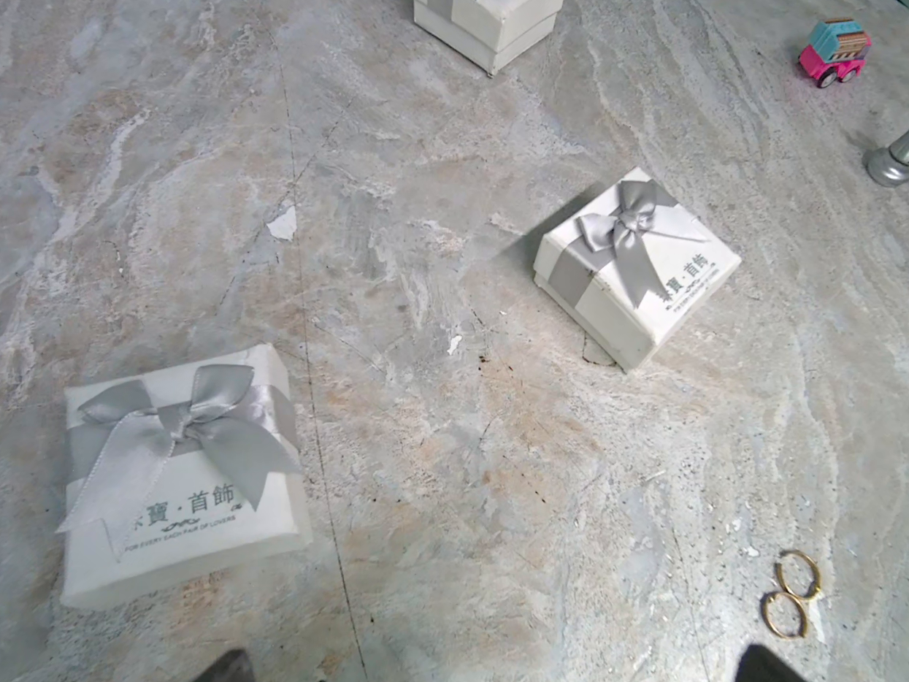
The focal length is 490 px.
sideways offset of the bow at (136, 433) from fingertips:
left by 0.127m
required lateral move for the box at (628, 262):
right
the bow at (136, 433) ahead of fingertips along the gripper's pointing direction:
0.085m
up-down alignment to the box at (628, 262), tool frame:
up by 0.029m
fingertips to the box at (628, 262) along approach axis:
0.175m
